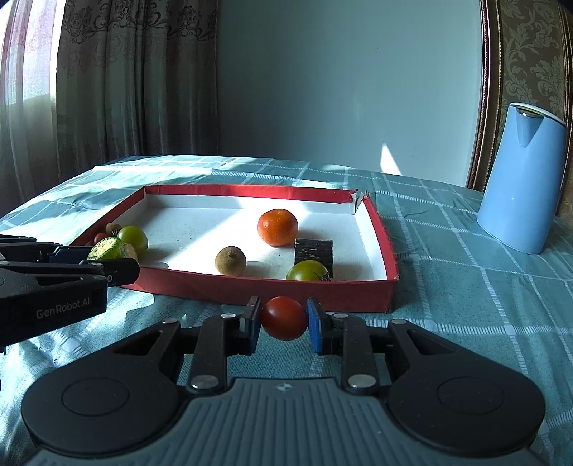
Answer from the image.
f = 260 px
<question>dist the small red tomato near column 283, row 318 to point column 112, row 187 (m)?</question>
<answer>0.516 metres</answer>
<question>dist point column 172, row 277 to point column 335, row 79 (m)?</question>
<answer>1.084 metres</answer>
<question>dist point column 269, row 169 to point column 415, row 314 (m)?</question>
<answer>0.452 metres</answer>
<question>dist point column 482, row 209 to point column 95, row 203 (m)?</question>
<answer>0.695 metres</answer>
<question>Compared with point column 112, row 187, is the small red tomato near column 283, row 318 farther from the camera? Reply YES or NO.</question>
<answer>NO</answer>
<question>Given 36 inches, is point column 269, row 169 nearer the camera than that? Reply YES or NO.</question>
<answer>YES</answer>
